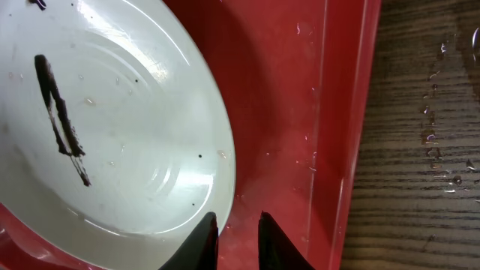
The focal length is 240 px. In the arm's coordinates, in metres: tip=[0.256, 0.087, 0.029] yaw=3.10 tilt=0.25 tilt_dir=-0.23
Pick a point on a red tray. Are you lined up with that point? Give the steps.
Red tray: pixel (286, 48)
Where the gripper would land: (256, 171)
Error right in the image ≈ 0.011 m
Error up in the image ≈ 0.064 m
Image right, in the arm's axes = (cos(yaw), sin(yaw)) = (cos(3.10), sin(3.10)) = (-0.999, 0.042)
Image up, in the arm's axes = (-sin(yaw), cos(yaw)) = (-0.042, -0.999)
Move = error right × image right + error up × image up = 0.011 × (-0.999, 0.042) + 0.064 × (-0.042, -0.999) = (-0.014, -0.063) m
Goal = tip + move = (0.256, 0.087) + (-0.014, -0.063) = (0.242, 0.024) m
Length of the move = √((-0.014)² + (-0.063)²) = 0.065 m
Lined up (within 0.02 m)? 0.065 ≥ 0.02, so no
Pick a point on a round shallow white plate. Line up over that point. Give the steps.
Round shallow white plate: pixel (139, 92)
Where the gripper would land: (256, 171)
Error right in the image ≈ -0.059 m
Error up in the image ≈ 0.042 m
Image right, in the arm's axes = (cos(yaw), sin(yaw)) = (cos(3.10), sin(3.10)) = (-0.999, 0.042)
Image up, in the arm's axes = (-sin(yaw), cos(yaw)) = (-0.042, -0.999)
Move = error right × image right + error up × image up = -0.059 × (-0.999, 0.042) + 0.042 × (-0.042, -0.999) = (0.057, -0.044) m
Goal = tip + move = (0.256, 0.087) + (0.057, -0.044) = (0.313, 0.043) m
Length of the move = √(0.057² + (-0.044)²) = 0.072 m
Lined up to begin with (within 0.02 m)? 0.072 ≥ 0.02, so no
